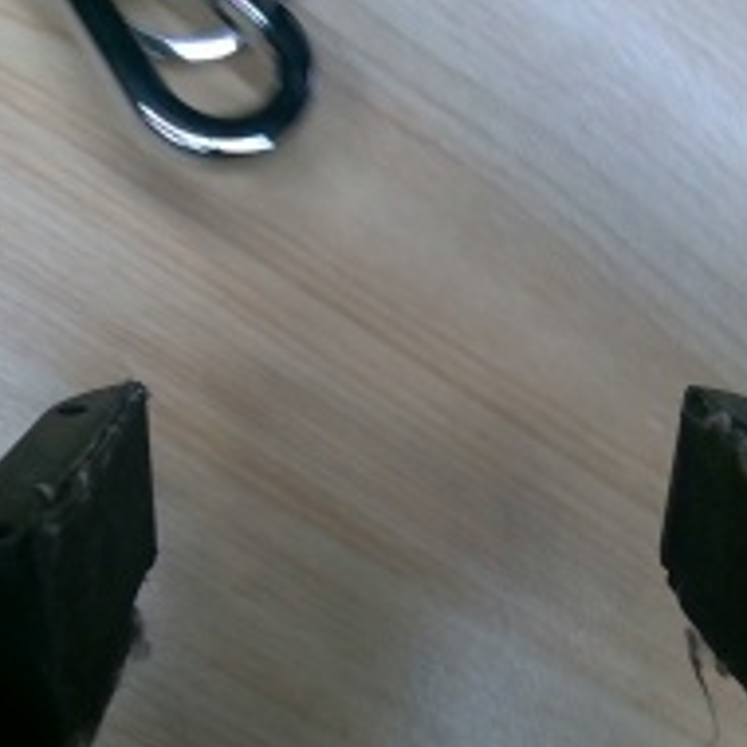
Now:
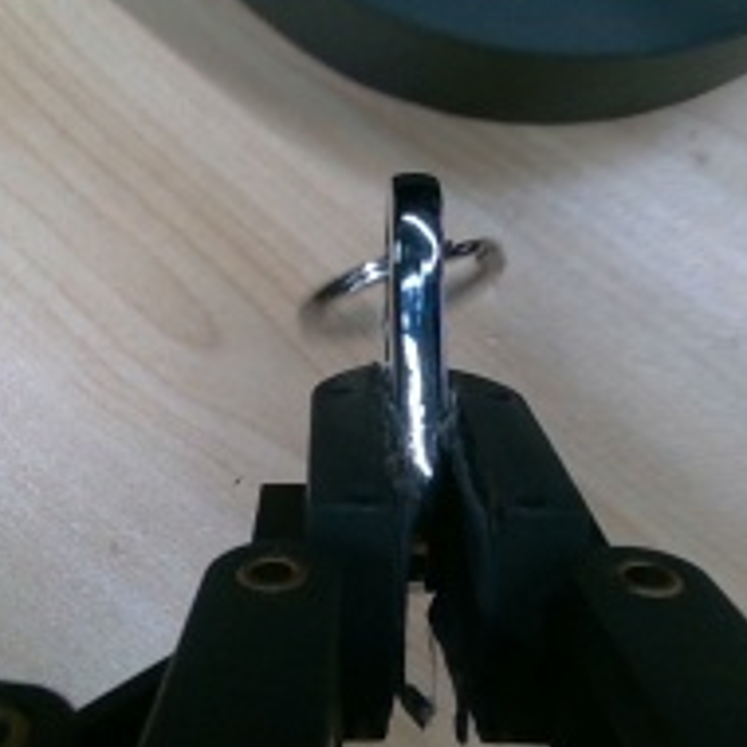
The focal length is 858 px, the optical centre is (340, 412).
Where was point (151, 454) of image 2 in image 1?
out of view
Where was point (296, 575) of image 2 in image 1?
on the gripper
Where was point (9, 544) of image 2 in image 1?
out of view
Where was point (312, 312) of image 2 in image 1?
out of view
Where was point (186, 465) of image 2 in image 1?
out of view
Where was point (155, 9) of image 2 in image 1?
out of view
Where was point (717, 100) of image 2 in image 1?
out of view
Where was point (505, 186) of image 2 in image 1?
out of view
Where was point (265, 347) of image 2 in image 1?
out of view
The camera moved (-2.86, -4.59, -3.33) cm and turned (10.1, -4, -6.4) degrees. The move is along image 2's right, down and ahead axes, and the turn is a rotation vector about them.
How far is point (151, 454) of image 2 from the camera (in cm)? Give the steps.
In image 1: out of view, so can't triangulate
Depth: about 15.3 cm
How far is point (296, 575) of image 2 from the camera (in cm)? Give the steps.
In image 1: it moves with the camera, so can't triangulate
Depth: about 7.4 cm
